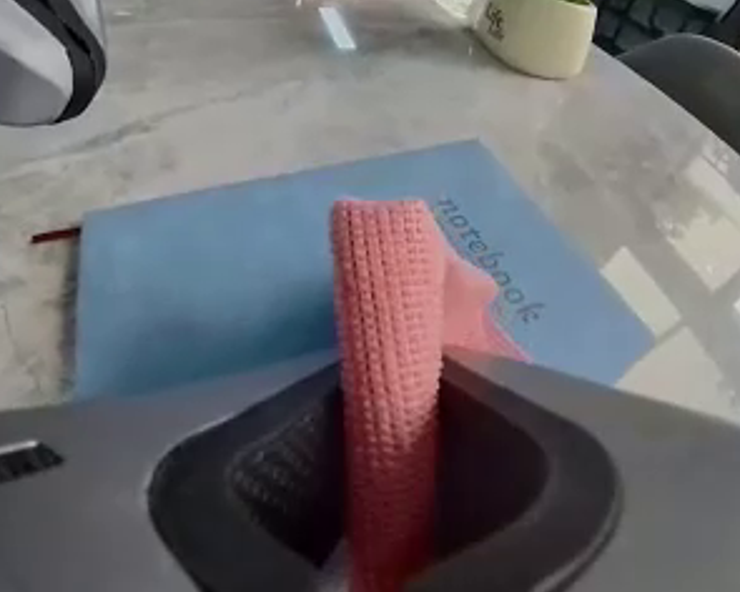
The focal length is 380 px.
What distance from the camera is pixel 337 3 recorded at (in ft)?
1.083

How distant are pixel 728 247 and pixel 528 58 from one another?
23.6 centimetres

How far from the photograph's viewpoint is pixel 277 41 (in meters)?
0.264

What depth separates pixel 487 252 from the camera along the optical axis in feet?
0.552

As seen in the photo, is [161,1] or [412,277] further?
[161,1]

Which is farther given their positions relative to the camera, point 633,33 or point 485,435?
point 633,33

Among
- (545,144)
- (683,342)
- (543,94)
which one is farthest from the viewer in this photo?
(543,94)

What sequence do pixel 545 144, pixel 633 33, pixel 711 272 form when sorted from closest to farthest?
pixel 711 272 → pixel 545 144 → pixel 633 33

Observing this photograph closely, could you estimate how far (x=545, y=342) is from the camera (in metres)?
0.149

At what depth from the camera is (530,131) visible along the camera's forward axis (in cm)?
24.1

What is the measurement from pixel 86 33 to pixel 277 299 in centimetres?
10.5

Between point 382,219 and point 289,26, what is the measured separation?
31.1 cm

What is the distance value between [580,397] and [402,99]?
0.229 m

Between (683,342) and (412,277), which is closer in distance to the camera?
(412,277)

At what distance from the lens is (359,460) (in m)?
0.088

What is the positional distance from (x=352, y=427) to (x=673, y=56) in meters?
0.725

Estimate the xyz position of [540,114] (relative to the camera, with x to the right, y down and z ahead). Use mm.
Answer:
(138, -138, 258)

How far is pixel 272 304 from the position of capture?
0.467ft

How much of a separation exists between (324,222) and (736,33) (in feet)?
9.389

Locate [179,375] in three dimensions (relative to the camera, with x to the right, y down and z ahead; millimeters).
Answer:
(-62, 28, 125)

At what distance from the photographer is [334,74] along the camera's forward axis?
246 millimetres

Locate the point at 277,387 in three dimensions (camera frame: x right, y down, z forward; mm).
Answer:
(-21, 21, 90)

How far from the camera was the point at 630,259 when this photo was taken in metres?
0.186
